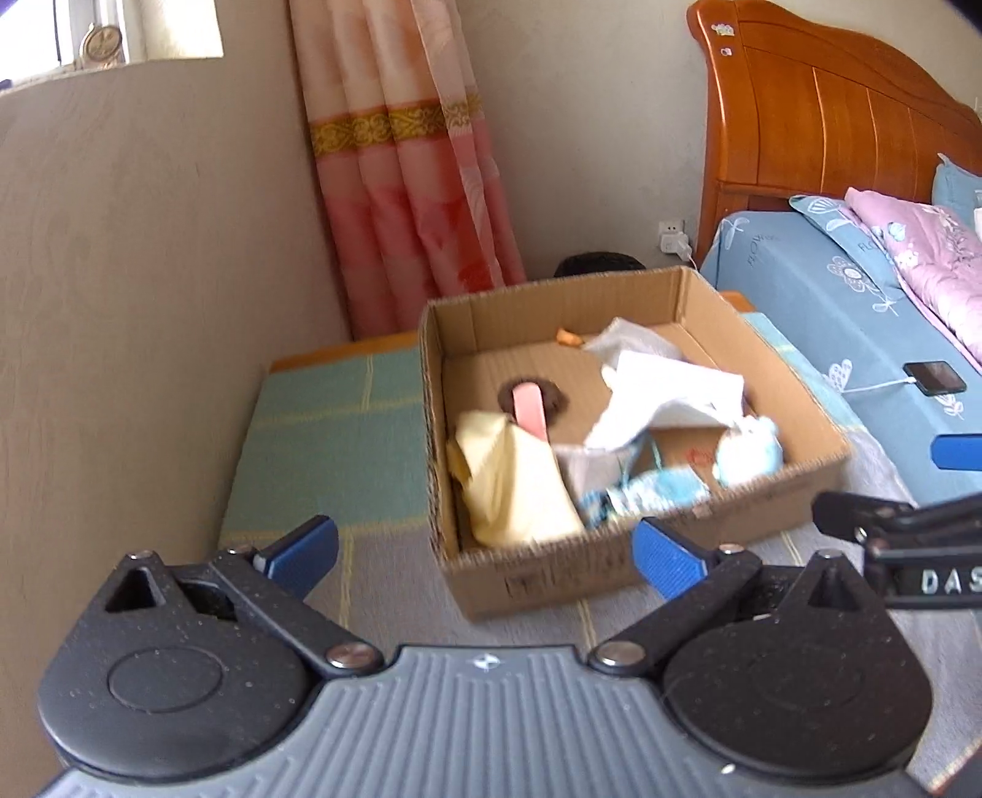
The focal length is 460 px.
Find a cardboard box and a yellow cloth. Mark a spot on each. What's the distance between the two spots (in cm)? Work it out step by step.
Cardboard box: at (479, 342), depth ≈ 41.0 cm
Yellow cloth: at (516, 497), depth ≈ 27.3 cm
Difference in the image plane ≈ 11.7 cm
Depth difference = 41.0 - 27.3 = 13.7 cm
Distance = sqrt(difference in the image plane^2 + depth difference^2) = sqrt(11.7^2 + 13.7^2) = 18.0 cm
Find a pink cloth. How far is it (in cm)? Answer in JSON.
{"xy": [410, 184], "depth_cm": 70.2}
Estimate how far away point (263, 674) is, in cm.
5.1
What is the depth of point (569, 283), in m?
0.39
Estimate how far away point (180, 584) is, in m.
0.08
